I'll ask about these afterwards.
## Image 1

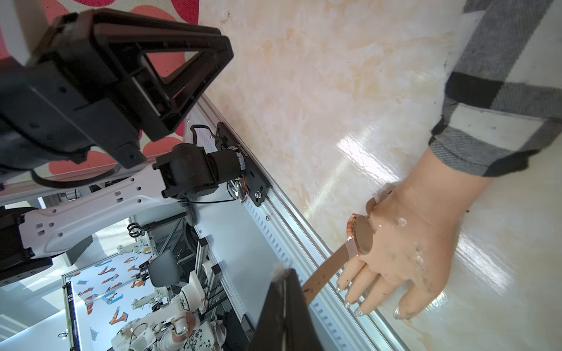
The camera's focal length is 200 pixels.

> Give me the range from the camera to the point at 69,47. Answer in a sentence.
The camera is 3.1 inches from the point at 69,47.
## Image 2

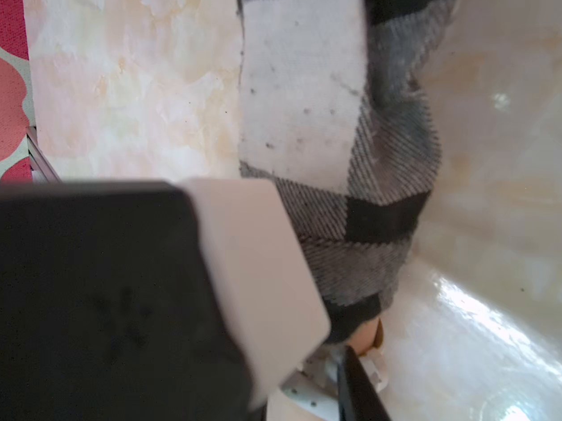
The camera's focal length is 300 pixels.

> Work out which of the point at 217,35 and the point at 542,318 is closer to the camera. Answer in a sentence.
The closer one is the point at 542,318.
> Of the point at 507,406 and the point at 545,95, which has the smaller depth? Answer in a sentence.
That's the point at 545,95.
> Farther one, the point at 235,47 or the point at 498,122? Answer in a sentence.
The farther one is the point at 235,47.
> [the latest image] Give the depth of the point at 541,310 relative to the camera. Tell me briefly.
About 3.7 inches from the camera.
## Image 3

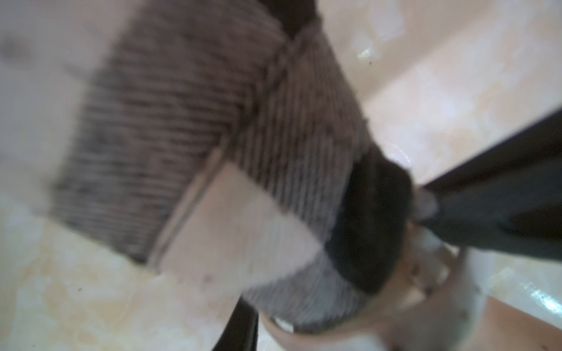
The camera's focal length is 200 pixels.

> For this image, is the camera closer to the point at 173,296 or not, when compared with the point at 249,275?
No
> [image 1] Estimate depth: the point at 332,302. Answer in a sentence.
That's 12.4 inches.
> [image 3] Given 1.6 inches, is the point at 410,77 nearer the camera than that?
No
